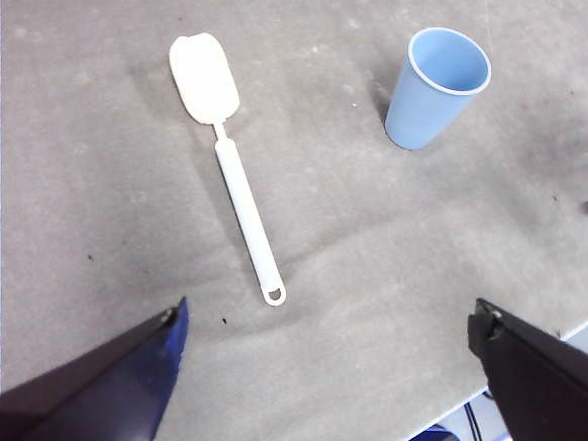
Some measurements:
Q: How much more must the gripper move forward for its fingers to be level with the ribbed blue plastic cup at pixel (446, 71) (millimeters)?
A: 359
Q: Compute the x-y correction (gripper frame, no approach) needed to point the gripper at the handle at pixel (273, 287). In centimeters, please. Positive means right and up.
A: -5, -12
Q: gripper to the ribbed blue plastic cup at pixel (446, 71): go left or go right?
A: right
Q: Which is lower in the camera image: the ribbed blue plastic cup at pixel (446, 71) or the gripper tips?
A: The gripper tips.
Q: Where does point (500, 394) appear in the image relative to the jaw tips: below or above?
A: Below.
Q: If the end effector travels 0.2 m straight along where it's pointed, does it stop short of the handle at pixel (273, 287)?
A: Yes.
